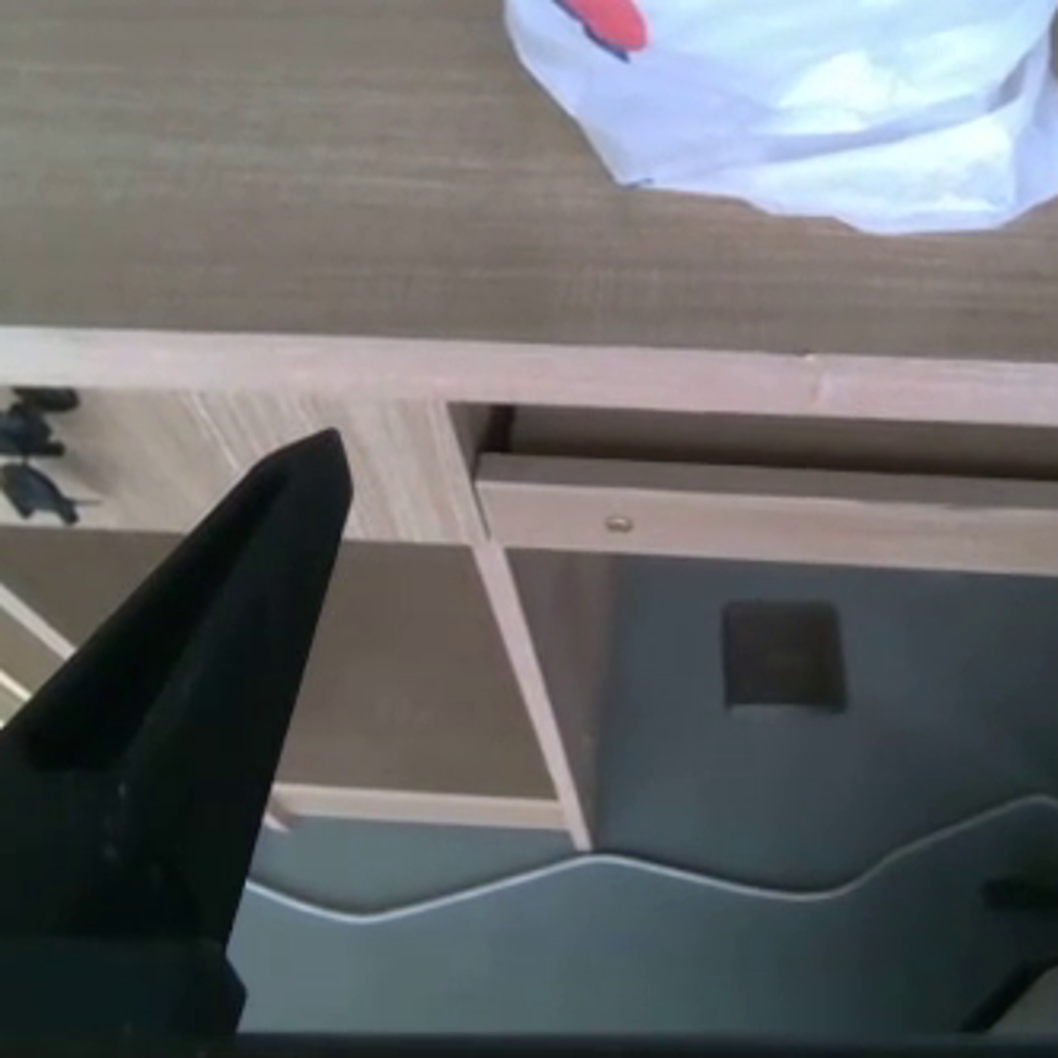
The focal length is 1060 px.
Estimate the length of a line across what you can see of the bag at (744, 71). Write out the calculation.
Physical size: about 14.1 cm
Edge pixels: (530, 71), (1050, 71)
Size in pixels = 1050 - 530 = 520 px
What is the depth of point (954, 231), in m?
0.30
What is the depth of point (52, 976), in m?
0.07
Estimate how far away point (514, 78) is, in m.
0.35
